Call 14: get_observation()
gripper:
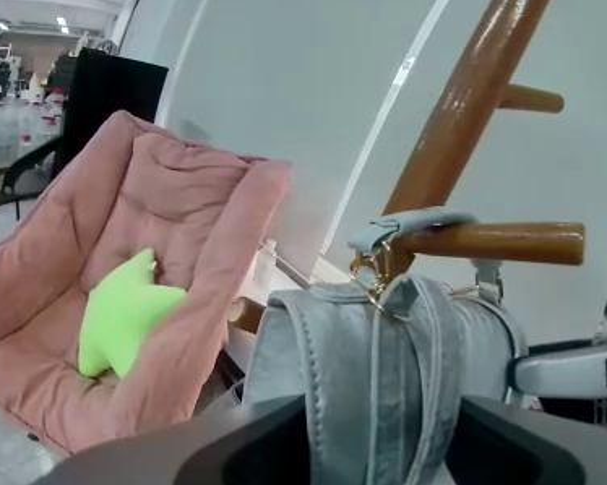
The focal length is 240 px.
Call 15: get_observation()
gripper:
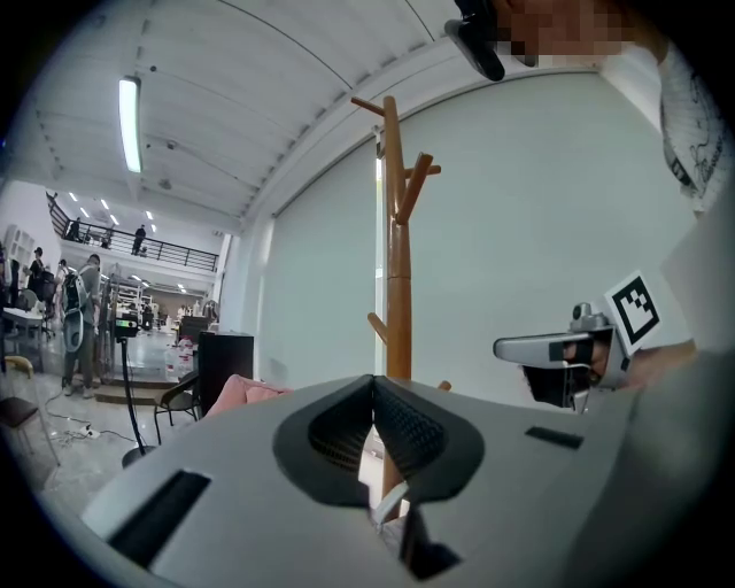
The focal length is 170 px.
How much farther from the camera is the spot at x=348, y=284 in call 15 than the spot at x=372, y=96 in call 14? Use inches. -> 13.2
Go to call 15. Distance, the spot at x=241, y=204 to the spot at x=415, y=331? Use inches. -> 119.5
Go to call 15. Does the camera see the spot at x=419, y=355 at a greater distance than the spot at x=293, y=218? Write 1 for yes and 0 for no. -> 0
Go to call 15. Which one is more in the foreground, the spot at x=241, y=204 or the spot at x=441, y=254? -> spot at x=441, y=254
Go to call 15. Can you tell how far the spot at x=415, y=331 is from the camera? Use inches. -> 27.5
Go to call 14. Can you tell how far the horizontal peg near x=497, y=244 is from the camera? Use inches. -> 3.3
